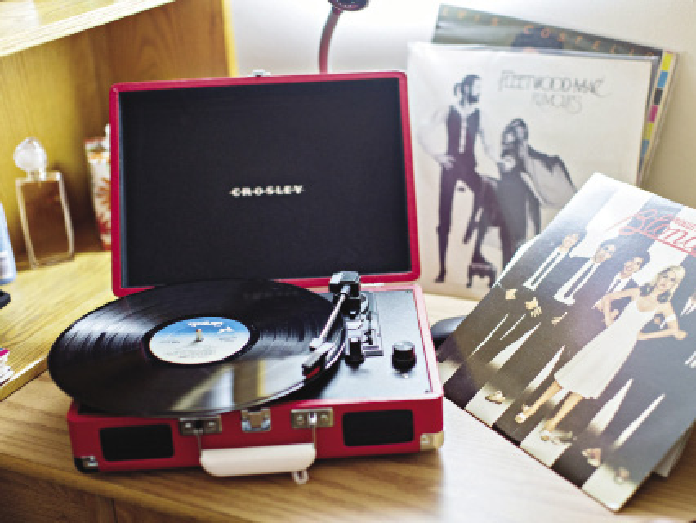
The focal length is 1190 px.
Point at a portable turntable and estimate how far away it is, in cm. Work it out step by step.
Pixel: (255, 281)
Edge pixels: (209, 471), (307, 75)
Span in the image = sqrt((307 - 209)^2 + (471 - 75)^2) = 408 px
True span: about 45.2 cm
Distance from the camera = focal length * true span / span in the image = 1190 * 45.2 / 408 = 131.8 cm
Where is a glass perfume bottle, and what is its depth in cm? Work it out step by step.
Pixel: (43, 206)
Edge pixels: (28, 138), (54, 262)
Span in the image = sqrt((54 - 28)^2 + (262 - 138)^2) = 127 px
True span: about 16.3 cm
Distance from the camera = focal length * true span / span in the image = 1190 * 16.3 / 127 = 152.7 cm
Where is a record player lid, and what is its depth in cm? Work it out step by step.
Pixel: (262, 180)
Edge pixels: (115, 183), (412, 174)
Span in the image = sqrt((412 - 115)^2 + (183 - 174)^2) = 297 px
True span: about 34.6 cm
Distance from the camera = focal length * true span / span in the image = 1190 * 34.6 / 297 = 138.6 cm
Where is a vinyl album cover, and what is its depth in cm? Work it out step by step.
Pixel: (512, 149)
Edge pixels: (420, 237), (642, 58)
Span in the image = sqrt((642 - 420)^2 + (237 - 58)^2) = 285 px
True span: about 35.9 cm
Distance from the camera = focal length * true span / span in the image = 1190 * 35.9 / 285 = 149.9 cm
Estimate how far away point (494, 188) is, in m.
1.508
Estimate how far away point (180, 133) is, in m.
1.380
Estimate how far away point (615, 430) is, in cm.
115.3
